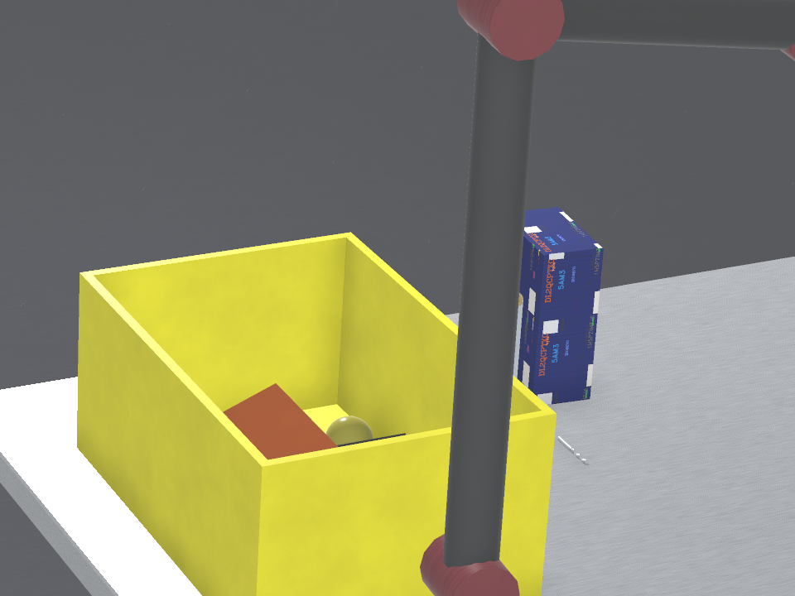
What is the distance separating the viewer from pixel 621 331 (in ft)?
10.518

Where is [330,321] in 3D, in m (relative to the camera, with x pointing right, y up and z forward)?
(-0.060, -0.021, 2.983)

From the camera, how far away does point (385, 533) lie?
8.628 feet

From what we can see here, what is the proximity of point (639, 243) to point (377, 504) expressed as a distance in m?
2.764

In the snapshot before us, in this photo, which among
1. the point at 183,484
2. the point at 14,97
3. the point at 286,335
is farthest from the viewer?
the point at 14,97

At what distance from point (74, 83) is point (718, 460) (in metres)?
3.036

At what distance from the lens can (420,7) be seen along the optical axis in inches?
247.61

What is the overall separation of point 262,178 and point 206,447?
9.403 ft

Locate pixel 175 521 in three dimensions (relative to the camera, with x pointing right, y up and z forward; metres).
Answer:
(-0.184, -0.185, 2.733)

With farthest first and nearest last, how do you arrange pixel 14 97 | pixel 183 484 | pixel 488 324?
pixel 14 97
pixel 183 484
pixel 488 324

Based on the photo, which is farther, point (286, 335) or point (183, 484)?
point (286, 335)

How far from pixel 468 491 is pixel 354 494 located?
214 millimetres

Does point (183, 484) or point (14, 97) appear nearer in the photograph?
point (183, 484)

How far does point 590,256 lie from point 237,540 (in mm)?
541

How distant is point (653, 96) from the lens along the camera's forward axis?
593.6 centimetres

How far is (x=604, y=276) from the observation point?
17.097ft

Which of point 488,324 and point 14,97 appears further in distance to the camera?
point 14,97

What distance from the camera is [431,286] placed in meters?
5.140

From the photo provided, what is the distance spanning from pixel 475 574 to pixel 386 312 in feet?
1.706

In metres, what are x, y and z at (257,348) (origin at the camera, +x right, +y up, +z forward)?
(-0.125, -0.046, 2.958)

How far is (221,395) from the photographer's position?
296.1 cm

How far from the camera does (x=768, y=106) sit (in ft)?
19.435

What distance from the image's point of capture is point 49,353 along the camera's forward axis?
191.07 inches
